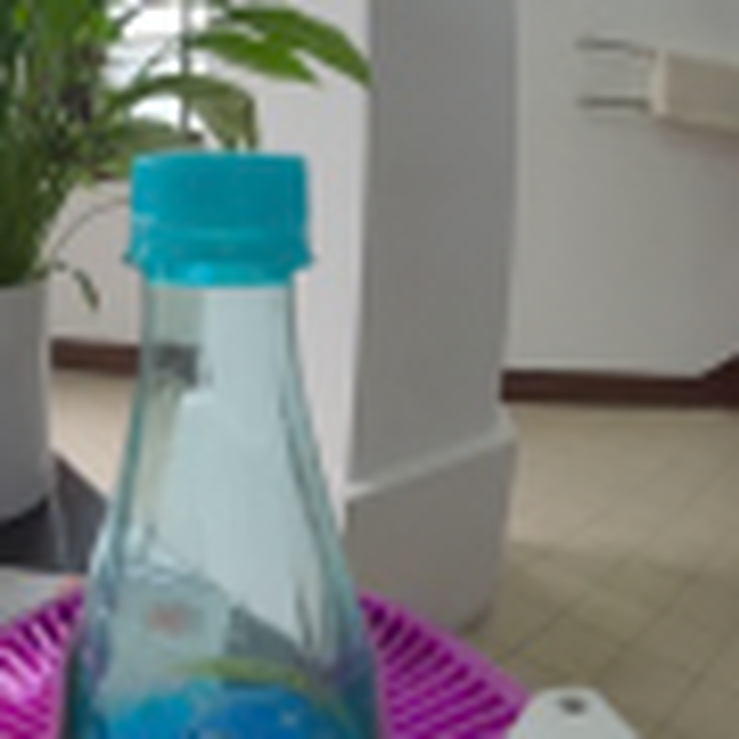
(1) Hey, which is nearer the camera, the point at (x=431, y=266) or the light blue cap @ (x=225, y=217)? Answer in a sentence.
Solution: Between the point at (x=431, y=266) and the light blue cap @ (x=225, y=217), the lens is nearest to the light blue cap @ (x=225, y=217).
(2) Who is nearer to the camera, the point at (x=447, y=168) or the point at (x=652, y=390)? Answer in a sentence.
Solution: Between the point at (x=652, y=390) and the point at (x=447, y=168), the nearer to the camera turns out to be the point at (x=447, y=168).
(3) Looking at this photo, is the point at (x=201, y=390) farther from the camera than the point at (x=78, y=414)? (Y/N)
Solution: N
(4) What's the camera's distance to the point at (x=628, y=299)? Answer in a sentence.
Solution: Along the camera's viewing axis, the point at (x=628, y=299) is 3.07 m out.
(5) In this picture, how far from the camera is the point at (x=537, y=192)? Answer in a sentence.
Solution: The distance between the lens and the point at (x=537, y=192) is 3.01 m.
